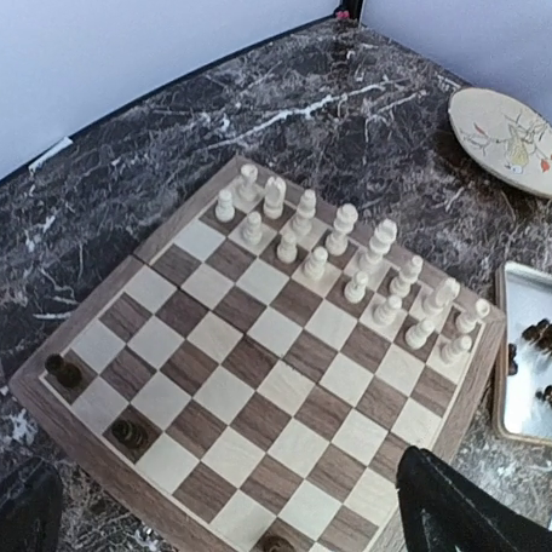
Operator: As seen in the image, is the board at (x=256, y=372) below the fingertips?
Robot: no
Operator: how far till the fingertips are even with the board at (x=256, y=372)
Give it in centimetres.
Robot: 16.0
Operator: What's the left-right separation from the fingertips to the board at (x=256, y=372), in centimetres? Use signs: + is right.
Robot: 2.0
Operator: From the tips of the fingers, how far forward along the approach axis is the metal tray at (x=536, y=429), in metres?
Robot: 0.120
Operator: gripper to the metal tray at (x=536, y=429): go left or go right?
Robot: right
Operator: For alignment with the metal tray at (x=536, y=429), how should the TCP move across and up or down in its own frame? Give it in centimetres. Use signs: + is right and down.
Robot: 26.3, 14.6
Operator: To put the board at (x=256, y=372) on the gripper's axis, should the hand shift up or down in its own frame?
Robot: down
